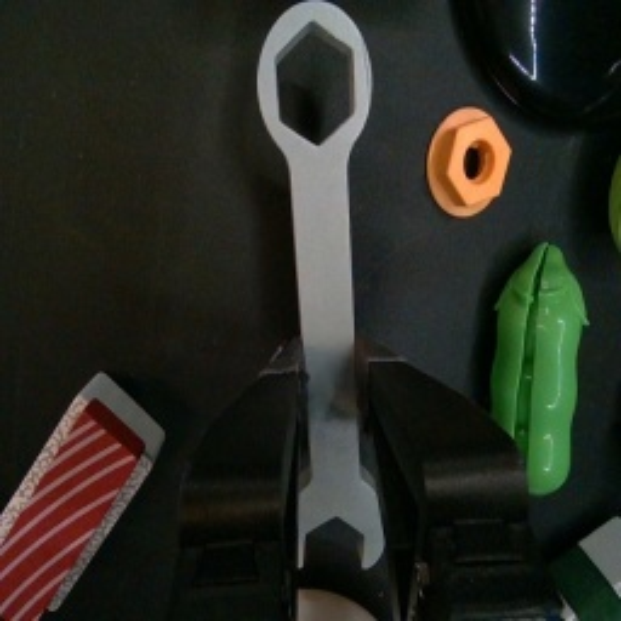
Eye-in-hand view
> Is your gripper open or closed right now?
Closed around a grey wrench
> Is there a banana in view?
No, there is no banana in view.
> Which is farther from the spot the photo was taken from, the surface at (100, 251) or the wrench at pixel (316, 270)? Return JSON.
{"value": "surface at (100, 251)"}
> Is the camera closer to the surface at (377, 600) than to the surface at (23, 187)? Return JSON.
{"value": false}
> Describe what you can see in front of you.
A grey toy-like wrench is between two black gripper fingers above a dark surface. To the right are an orange hex nut and a glossy green pea pod, with a shiny black object near the top corner. A red and white striped piece that looks like toy food lies on the left, and parts of other green objects show at the right edge.
